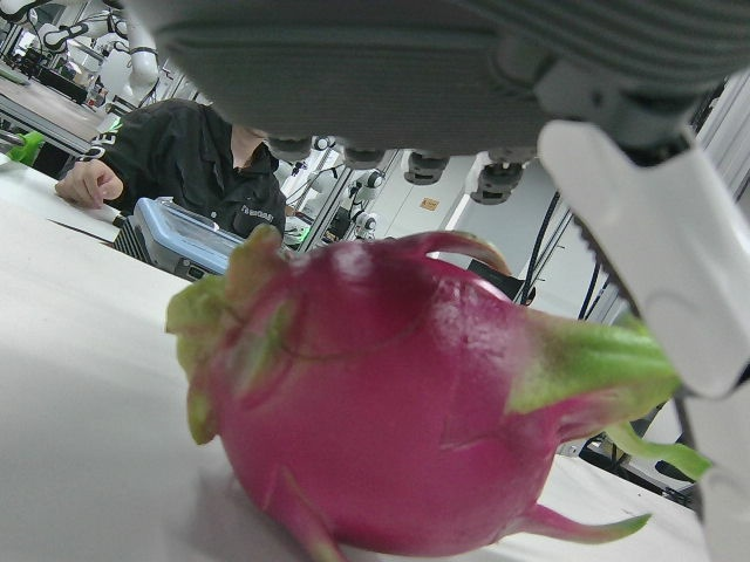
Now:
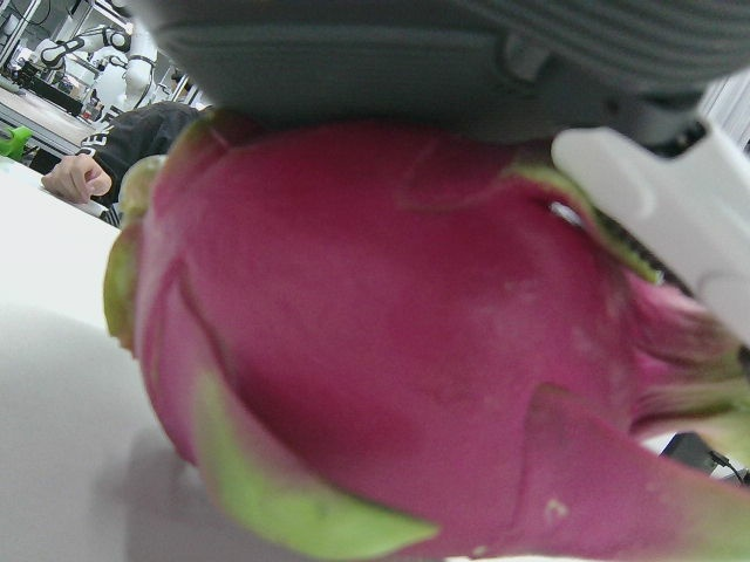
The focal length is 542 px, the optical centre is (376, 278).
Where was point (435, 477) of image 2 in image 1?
out of view
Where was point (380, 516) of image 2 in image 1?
out of view
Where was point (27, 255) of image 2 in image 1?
[69, 323]
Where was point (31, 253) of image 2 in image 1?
[71, 319]
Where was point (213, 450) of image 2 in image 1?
out of view
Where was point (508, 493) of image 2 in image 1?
out of view
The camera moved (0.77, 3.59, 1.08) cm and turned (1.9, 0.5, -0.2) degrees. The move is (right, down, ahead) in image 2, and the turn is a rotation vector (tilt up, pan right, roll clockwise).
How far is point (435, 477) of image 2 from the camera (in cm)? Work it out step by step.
Match in image 1: out of view, so can't triangulate
Depth ≈ 7.6 cm
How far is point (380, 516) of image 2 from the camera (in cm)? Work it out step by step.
Match in image 1: out of view, so can't triangulate
Depth ≈ 7.6 cm
